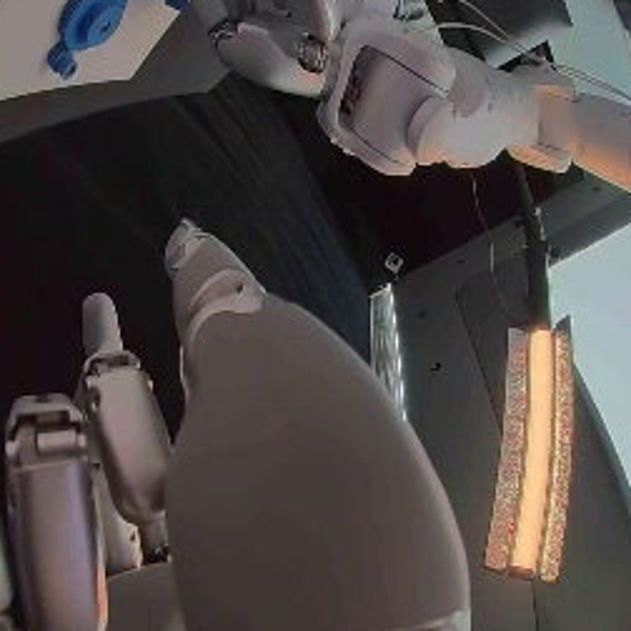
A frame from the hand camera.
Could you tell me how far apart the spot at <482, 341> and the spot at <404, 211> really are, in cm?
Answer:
110.4 cm.
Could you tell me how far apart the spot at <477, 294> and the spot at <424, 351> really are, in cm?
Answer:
53.6 cm.
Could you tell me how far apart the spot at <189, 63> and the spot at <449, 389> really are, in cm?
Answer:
199.6 cm.
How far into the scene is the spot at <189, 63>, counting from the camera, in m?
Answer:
0.514 m.
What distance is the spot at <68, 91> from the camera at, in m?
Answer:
0.283 m.
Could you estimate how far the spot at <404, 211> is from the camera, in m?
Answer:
2.846 m.
